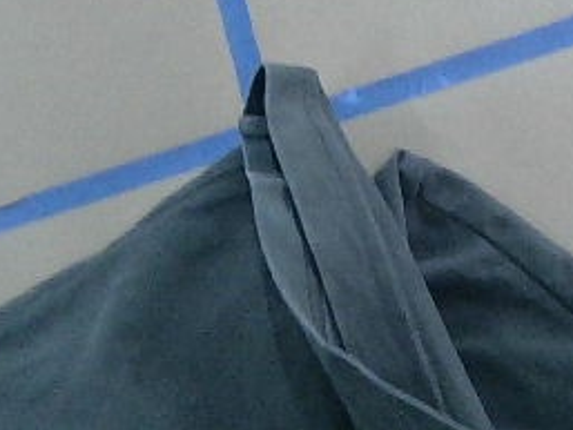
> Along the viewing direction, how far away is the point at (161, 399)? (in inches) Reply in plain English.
In this image, the depth of the point at (161, 399) is roughly 13 in.
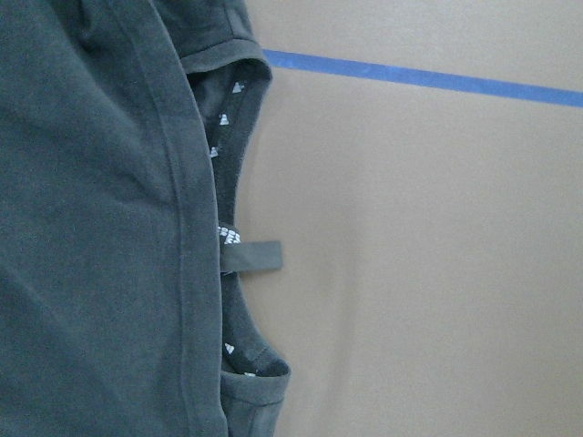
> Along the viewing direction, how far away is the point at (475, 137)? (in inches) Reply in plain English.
In this image, the depth of the point at (475, 137) is roughly 10 in.
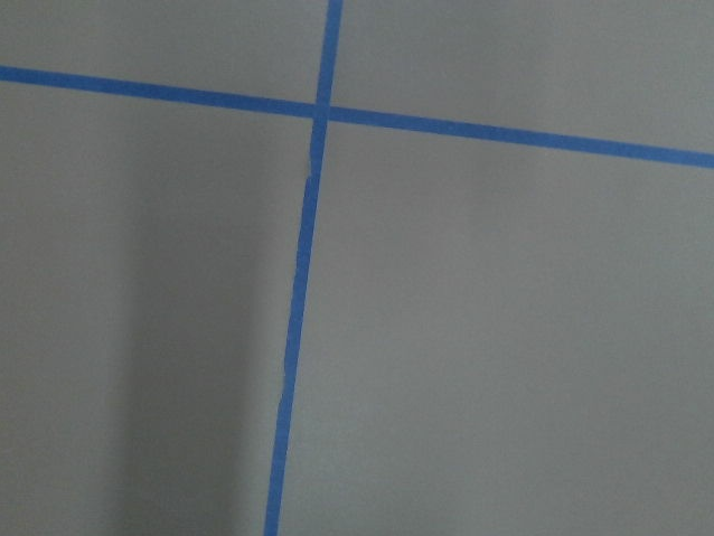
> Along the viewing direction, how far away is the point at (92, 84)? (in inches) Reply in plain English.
In this image, the depth of the point at (92, 84) is roughly 14 in.
